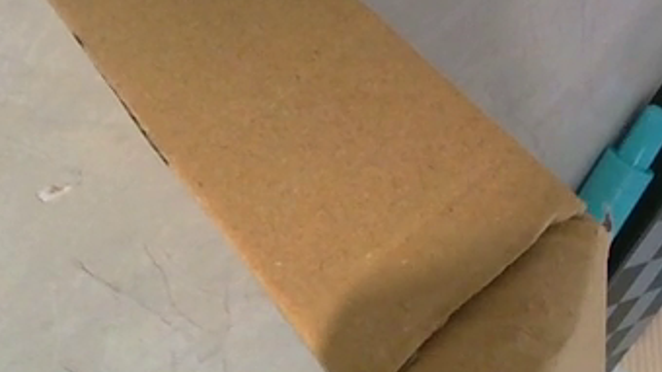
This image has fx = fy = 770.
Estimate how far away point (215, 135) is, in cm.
11.0
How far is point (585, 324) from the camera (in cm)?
9.7
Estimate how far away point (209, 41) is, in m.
0.119
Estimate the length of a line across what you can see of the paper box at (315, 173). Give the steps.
Real size ≈ 3.7 cm
Endpoints: (230, 238), (443, 78)
Size in the image = √((443 - 230)² + (238 - 78)²) = 266 px
